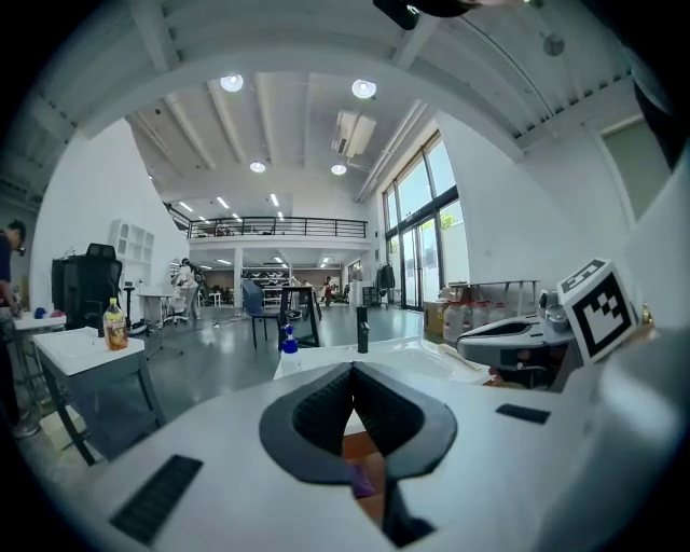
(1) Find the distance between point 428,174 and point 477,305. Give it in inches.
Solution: 134.9 inches
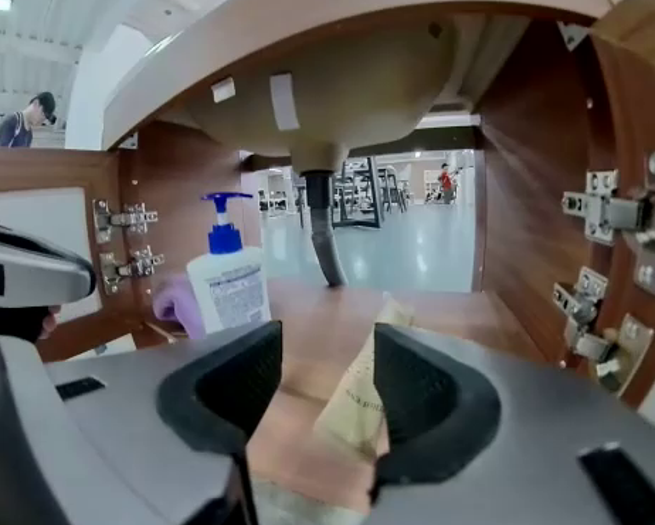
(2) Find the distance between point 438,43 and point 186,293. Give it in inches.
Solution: 14.6 inches
